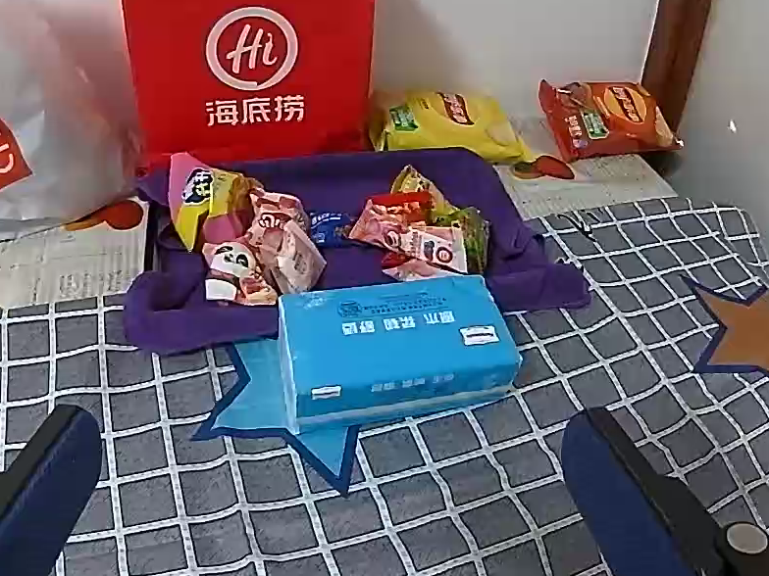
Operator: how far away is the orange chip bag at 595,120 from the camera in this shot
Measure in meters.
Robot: approximately 0.695 meters
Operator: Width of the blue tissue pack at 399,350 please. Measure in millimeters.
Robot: approximately 93 millimeters
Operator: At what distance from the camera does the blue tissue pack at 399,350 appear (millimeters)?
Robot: approximately 388 millimeters
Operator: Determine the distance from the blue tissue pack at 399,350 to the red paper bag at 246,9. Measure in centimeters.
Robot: approximately 32.2 centimeters
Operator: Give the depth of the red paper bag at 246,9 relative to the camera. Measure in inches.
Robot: approximately 19.7 inches
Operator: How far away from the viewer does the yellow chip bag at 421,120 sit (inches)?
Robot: approximately 25.6 inches
